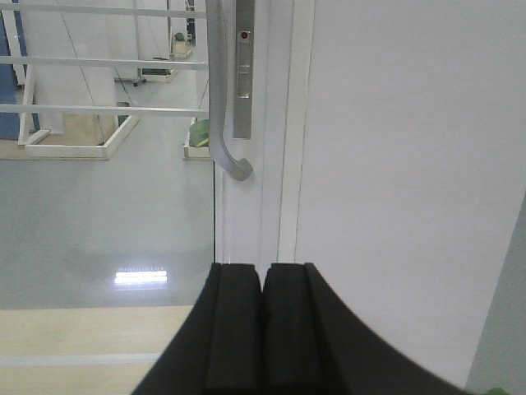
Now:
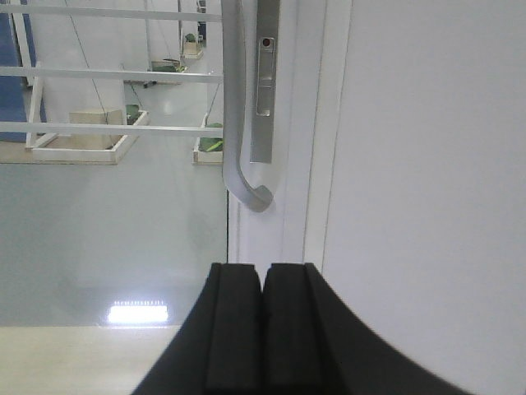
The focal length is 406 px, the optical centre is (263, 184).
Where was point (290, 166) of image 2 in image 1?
[267, 142]
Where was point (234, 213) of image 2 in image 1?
[219, 184]
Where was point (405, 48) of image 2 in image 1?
[360, 40]
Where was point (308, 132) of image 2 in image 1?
[281, 112]
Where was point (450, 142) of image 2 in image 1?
[401, 120]
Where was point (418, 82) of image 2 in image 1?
[372, 69]
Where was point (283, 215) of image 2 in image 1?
[262, 185]
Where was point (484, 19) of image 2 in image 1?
[424, 15]
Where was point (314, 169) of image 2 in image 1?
[287, 144]
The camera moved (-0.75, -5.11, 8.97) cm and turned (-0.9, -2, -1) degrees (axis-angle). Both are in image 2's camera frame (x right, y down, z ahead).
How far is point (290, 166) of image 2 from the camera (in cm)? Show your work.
Match in image 1: (267, 142)
Lens distortion: small
Without the rotation = (267, 142) rotated by (0.9, 2, 1) degrees = (282, 136)
Shift in y = 136 - 166 = -30 px
Pixels from centre = 136 - 184 = -48 px
Depth = (focal length × move down - pixels from centre × move ahead) / shift = (406 × (-5.11) - (-48) × 8.97) / (-30) = (-2074.66 - (-430.56)) / (-30) = -1644.1 / (-30) = 54.8 cm
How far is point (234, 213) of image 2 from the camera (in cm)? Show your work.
Match in image 1: (219, 184)
Lens distortion: small
Without the rotation = (219, 184) rotated by (0.9, 2, 1) degrees = (233, 177)
Shift in y = 177 - 213 = -36 px
Pixels from centre = 177 - 184 = -7 px
Depth = (focal length × move down - pixels from centre × move ahead) / shift = (406 × (-5.11) - (-7) × 8.97) / (-36) = (-2074.66 - (-62.79)) / (-36) = -2011.87 / (-36) = 55.9 cm
